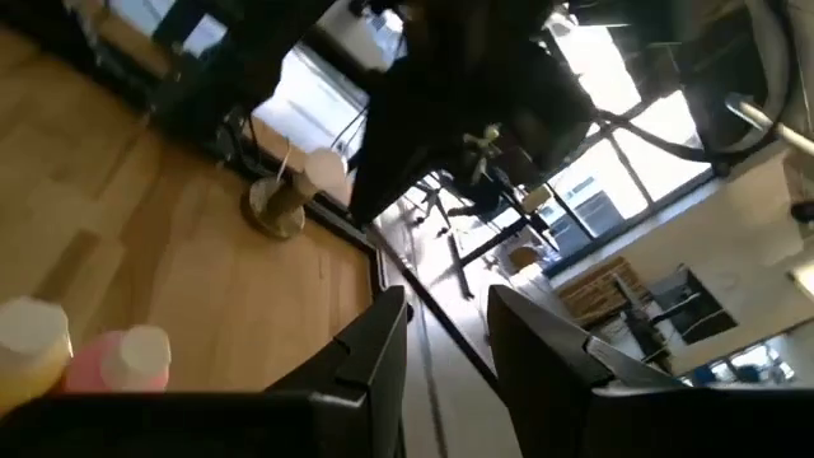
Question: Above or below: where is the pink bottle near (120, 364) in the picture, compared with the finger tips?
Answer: Below.

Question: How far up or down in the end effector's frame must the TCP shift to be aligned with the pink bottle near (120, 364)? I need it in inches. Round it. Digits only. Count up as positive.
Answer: -3

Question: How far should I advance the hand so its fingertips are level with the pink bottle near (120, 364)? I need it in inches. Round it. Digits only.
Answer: 3

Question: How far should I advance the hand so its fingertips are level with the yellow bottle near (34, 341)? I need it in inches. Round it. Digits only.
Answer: 2

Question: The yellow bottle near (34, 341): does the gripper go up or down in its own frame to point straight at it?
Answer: down

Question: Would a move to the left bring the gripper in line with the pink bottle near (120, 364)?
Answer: Yep.

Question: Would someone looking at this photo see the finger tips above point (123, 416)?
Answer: Yep.

